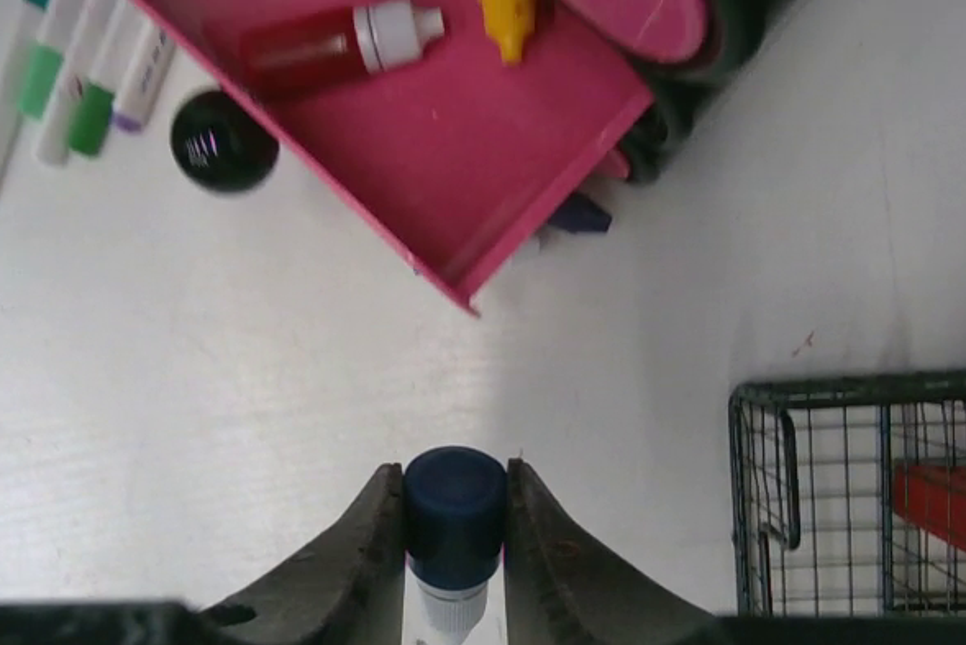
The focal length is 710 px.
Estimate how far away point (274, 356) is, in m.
0.309
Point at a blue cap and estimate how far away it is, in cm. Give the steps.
Position in the image: (455, 476)
Endpoints: (455, 447), (455, 590)
Apparent size = 590 - 447 = 143 px
True size ~ 2.7 cm
Depth = focal length * true size / apparent size = 710 * 2.7 / 143 = 13.4 cm
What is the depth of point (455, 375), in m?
0.301
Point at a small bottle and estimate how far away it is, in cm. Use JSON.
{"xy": [333, 46], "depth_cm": 20.2}
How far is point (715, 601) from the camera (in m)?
0.299
